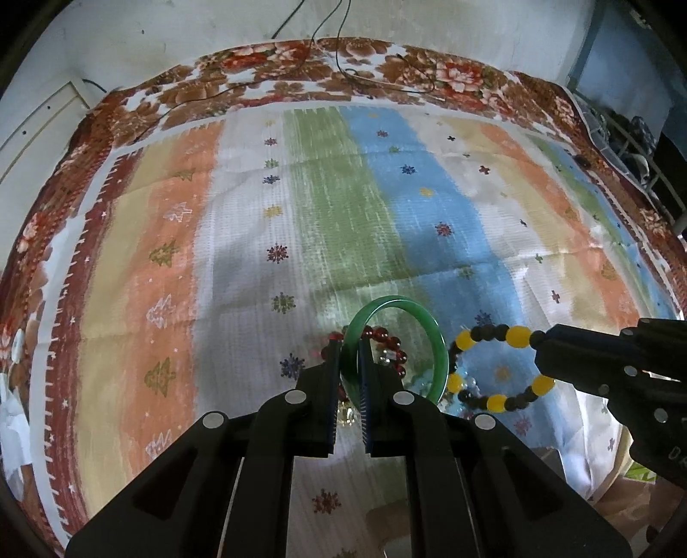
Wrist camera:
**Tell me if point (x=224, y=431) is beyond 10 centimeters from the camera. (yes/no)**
no

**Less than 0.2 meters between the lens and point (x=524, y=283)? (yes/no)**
no

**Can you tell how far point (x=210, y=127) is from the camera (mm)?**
~384 millimeters

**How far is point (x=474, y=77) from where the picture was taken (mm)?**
~585 millimeters

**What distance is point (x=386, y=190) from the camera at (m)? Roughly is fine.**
~0.32 meters

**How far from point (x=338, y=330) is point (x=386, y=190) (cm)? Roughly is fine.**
~19 centimeters

